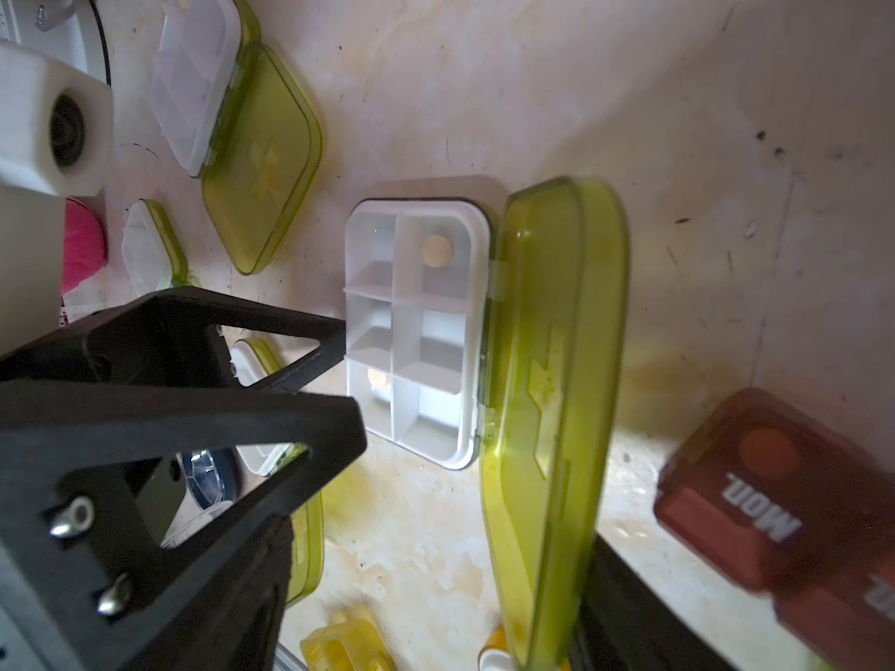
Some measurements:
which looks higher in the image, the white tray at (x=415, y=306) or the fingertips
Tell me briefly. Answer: In the image, the white tray at (x=415, y=306) appears higher than the fingertips.
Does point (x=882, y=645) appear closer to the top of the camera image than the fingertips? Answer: No.
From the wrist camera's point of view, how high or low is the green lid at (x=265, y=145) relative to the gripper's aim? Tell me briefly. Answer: About 8.0 centimetres up.
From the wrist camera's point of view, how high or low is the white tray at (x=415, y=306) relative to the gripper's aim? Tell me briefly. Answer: About 3.2 centimetres up.
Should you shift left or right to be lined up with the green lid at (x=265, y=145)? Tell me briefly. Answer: Left, I think.
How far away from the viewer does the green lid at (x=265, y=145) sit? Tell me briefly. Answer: Somewhere near 20.1 centimetres.
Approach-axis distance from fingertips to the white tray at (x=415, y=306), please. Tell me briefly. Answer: That'd be 6.9 centimetres.
